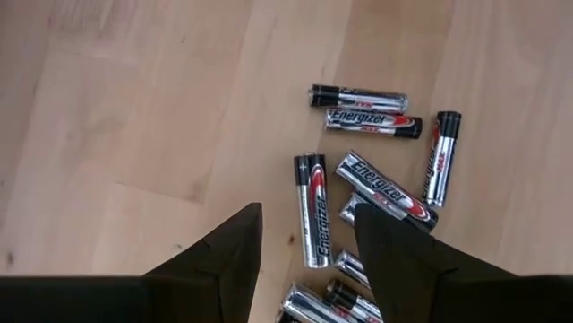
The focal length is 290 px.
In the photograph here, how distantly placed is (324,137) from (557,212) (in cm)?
11.2

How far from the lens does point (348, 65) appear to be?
135 mm

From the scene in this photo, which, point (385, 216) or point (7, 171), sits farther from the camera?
point (7, 171)

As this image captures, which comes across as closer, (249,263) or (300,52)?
(249,263)

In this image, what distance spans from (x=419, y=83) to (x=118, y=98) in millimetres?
143

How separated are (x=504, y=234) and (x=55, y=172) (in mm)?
214

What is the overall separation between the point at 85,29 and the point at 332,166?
0.14 meters

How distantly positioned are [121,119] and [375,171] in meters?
0.12

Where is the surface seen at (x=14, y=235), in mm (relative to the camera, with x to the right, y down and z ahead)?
(-132, 34, 139)

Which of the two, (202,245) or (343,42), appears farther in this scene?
(343,42)

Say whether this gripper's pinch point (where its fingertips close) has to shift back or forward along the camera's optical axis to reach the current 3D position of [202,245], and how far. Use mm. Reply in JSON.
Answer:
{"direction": "back", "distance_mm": 39}

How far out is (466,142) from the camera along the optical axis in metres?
0.13

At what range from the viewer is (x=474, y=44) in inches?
5.26

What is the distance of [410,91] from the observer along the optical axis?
0.440 ft

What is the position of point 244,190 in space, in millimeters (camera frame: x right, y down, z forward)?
(-21, 12, 136)

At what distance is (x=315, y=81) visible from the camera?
13.5 cm

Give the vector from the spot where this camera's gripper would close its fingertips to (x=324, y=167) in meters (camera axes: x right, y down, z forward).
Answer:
(0.005, -0.018, 0.017)

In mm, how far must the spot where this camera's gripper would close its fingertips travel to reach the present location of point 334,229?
29

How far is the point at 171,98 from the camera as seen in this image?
0.14 metres

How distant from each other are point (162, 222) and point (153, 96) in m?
0.06

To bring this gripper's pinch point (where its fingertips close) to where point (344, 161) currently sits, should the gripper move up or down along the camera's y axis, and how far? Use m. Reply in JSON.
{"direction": "up", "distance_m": 0.021}

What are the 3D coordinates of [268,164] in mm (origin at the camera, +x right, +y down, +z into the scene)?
(-10, 0, 136)

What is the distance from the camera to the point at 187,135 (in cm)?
13.7

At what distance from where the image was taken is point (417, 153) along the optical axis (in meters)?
0.13

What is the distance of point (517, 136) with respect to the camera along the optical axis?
0.13 m
